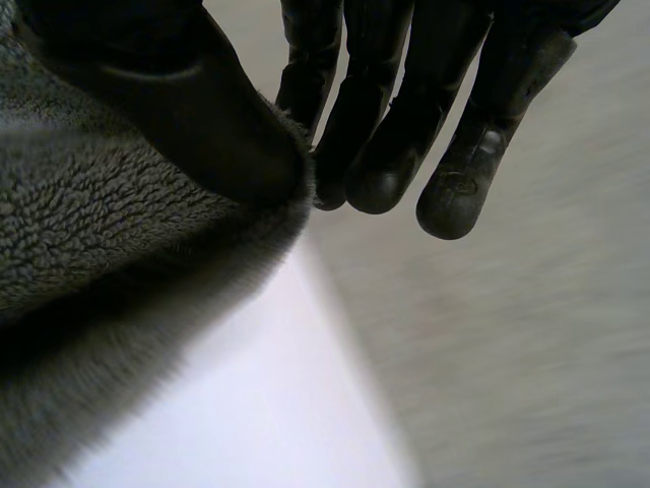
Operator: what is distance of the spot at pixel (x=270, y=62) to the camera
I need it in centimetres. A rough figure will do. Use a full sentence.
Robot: Measured from the camera, the spot at pixel (x=270, y=62) is 63 centimetres away.
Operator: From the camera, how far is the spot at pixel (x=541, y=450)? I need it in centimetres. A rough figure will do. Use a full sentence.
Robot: Along the camera's viewing axis, the spot at pixel (x=541, y=450) is 54 centimetres out.
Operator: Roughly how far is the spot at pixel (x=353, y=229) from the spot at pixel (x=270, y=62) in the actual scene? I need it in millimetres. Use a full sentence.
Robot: The actual distance between the spot at pixel (x=353, y=229) and the spot at pixel (x=270, y=62) is close to 294 millimetres.
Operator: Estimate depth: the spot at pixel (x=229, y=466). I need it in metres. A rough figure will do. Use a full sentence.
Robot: Measured from the camera, the spot at pixel (x=229, y=466) is 0.34 metres away.
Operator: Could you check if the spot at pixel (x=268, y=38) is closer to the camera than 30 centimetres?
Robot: Nope
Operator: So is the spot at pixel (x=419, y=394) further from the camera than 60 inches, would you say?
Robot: Nope
